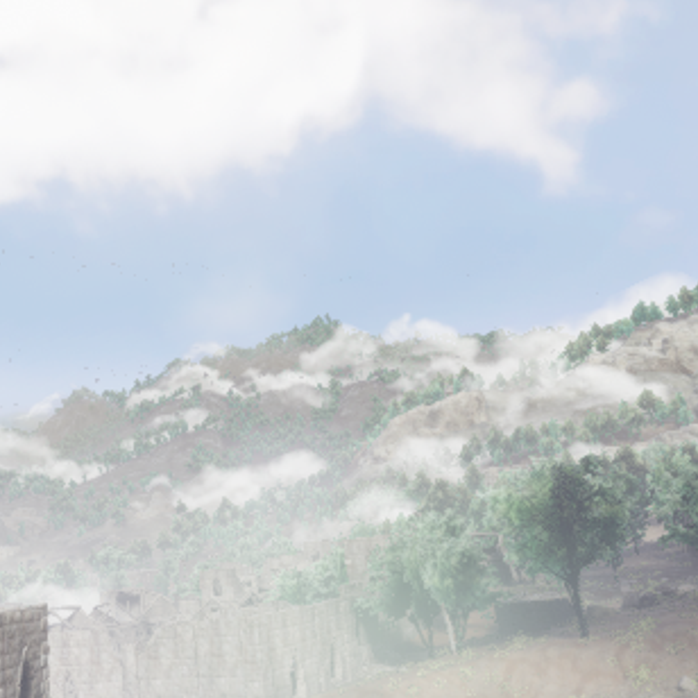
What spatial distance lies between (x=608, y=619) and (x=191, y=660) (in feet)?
101

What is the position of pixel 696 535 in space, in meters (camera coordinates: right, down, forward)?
(23.84, 13.63, 53.81)

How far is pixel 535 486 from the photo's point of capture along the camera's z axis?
5316 cm

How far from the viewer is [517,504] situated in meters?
52.5

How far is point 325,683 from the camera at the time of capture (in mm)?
52474

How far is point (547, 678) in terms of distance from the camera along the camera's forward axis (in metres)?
47.9

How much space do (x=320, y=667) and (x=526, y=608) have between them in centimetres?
1976

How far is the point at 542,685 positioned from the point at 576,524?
10.6 meters

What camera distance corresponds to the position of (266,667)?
44875 millimetres

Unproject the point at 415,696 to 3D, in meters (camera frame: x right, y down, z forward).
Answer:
(4.08, 23.36, 47.61)

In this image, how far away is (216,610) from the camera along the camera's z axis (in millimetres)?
58405

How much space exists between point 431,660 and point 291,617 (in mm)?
12839

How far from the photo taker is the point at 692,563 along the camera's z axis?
83.1m

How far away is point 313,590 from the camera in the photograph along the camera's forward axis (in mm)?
76637

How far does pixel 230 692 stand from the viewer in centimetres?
4490

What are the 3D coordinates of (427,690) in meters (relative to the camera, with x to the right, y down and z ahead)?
(4.86, 23.10, 48.11)

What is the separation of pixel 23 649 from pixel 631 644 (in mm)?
39797

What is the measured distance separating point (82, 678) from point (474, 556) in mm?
30338
